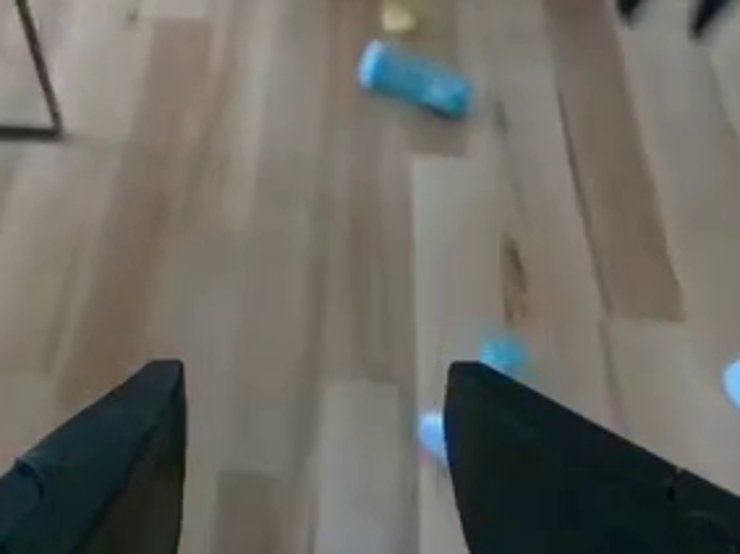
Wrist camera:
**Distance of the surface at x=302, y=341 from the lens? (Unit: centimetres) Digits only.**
42

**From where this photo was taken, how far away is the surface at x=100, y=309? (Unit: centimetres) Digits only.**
42

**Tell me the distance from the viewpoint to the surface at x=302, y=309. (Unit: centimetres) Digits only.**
43

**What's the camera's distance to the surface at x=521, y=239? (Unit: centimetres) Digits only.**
46

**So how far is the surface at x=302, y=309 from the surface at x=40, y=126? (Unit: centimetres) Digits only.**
20

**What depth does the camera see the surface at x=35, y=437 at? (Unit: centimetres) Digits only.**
37

